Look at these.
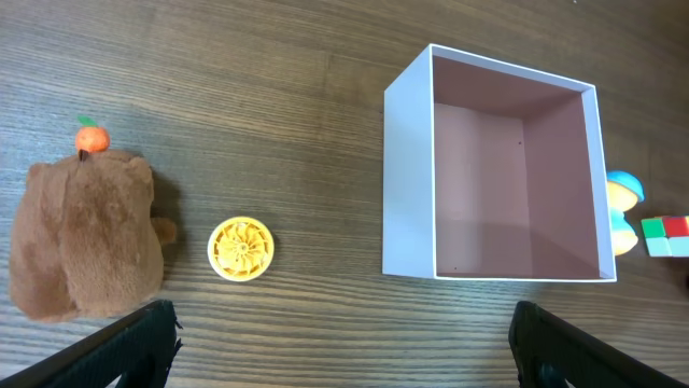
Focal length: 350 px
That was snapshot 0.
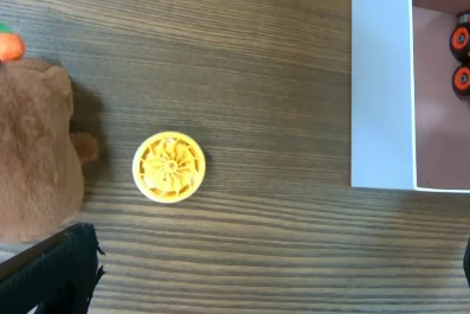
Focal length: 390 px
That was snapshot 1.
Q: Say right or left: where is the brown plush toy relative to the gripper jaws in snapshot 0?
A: left
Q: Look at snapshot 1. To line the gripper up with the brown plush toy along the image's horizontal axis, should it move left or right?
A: left
